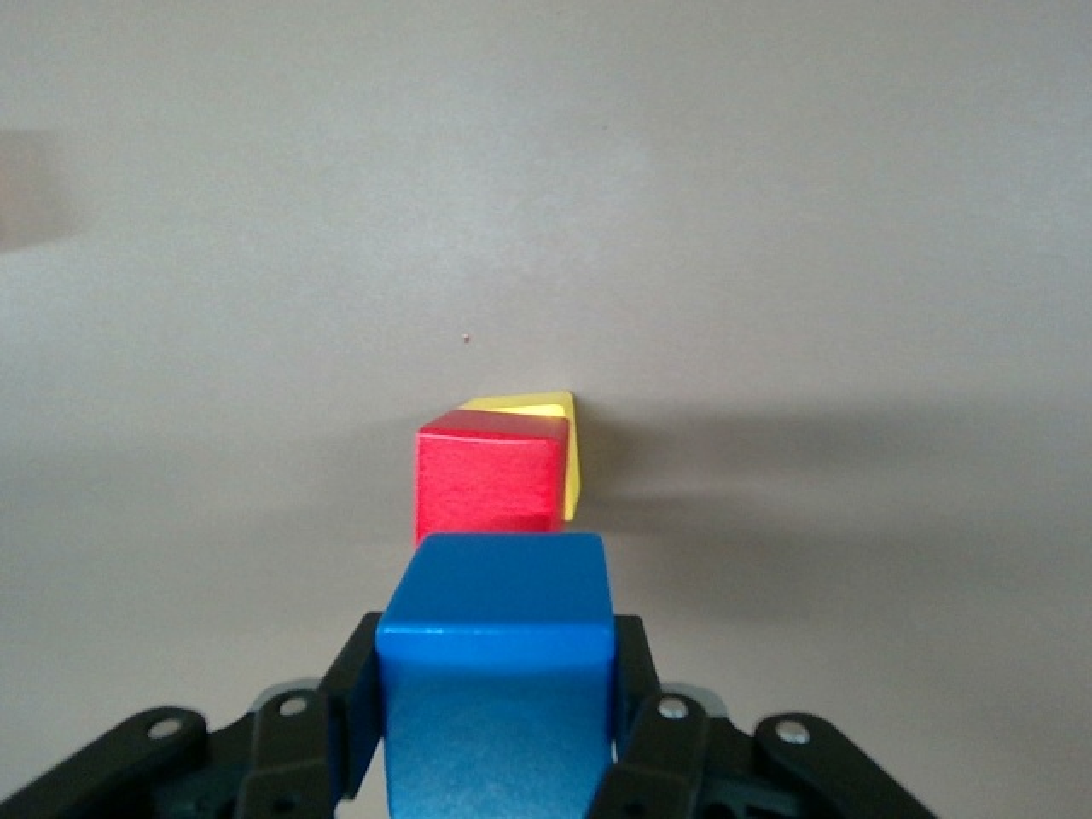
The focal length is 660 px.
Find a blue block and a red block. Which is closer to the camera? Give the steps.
Blue block: pixel (495, 638), depth ≈ 13.1 cm
Red block: pixel (490, 468), depth ≈ 21.2 cm
Comparison: 13.1 < 21.2
Closer to the camera: blue block
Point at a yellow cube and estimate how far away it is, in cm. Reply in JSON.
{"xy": [555, 405], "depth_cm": 29.2}
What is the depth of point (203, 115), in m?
0.311
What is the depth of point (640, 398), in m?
0.313
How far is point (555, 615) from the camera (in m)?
0.136
